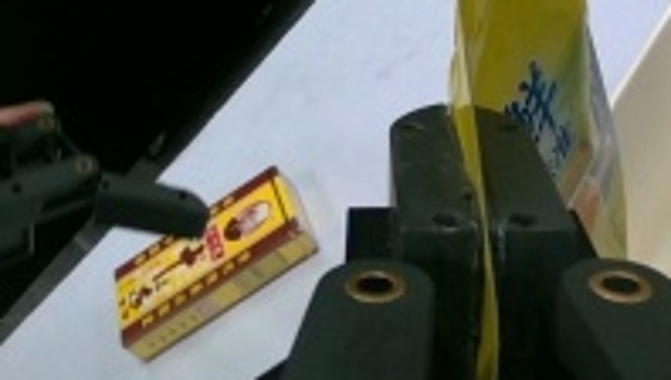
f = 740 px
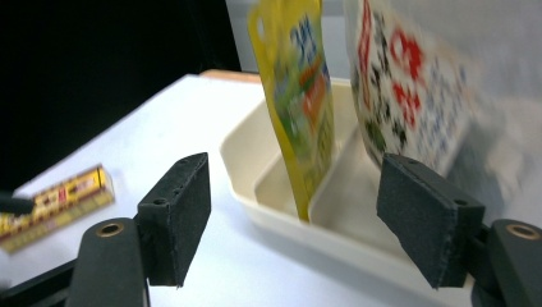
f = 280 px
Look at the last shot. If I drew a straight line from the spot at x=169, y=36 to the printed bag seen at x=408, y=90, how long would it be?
Roughly 1.590 meters.
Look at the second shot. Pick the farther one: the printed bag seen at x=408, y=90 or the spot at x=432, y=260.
The printed bag seen at x=408, y=90.
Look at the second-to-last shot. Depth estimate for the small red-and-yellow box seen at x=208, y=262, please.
Roughly 0.427 meters.
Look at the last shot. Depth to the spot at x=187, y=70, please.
Roughly 1.648 meters.
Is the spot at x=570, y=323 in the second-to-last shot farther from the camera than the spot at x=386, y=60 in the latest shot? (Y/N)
N.
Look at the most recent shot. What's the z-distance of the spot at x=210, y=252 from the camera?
Roughly 0.268 meters.
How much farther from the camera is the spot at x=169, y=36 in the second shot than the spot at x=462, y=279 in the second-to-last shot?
1.401 meters.
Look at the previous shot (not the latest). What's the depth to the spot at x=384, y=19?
Roughly 0.517 meters.
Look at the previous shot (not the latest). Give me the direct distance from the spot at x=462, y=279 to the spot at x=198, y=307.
Roughly 0.360 meters.
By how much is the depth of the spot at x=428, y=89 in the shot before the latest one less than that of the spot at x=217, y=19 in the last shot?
0.909 meters.
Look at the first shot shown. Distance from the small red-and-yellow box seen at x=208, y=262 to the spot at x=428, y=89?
Roughly 0.167 meters.
